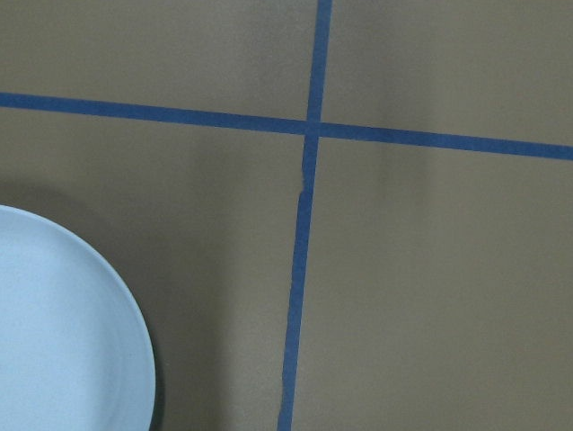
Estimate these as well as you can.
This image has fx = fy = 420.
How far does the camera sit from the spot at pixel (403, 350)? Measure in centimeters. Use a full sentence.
The distance from the camera to the spot at pixel (403, 350) is 30.3 cm.

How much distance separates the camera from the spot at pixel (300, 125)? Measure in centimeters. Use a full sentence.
The distance between the lens and the spot at pixel (300, 125) is 29.4 cm.

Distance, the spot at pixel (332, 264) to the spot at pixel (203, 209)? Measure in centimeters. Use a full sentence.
Taking depth into account, the spot at pixel (332, 264) and the spot at pixel (203, 209) are 10.1 cm apart.

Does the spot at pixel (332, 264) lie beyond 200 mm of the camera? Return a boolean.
True

